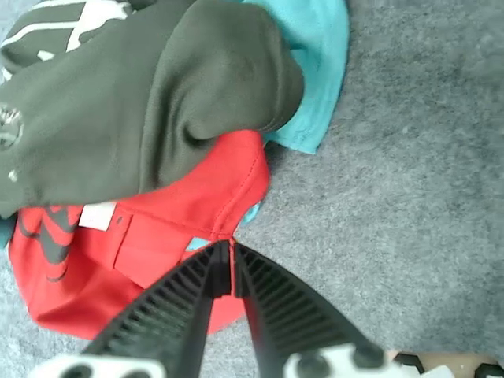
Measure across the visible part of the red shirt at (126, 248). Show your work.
Actual span: about 16.9 cm
Endpoints: (19, 288), (262, 198)
Span in pixels = sqrt((262 - 19)^2 + (288 - 198)^2) = 259 px
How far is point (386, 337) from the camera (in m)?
0.254
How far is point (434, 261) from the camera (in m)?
0.243
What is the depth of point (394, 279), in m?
0.249
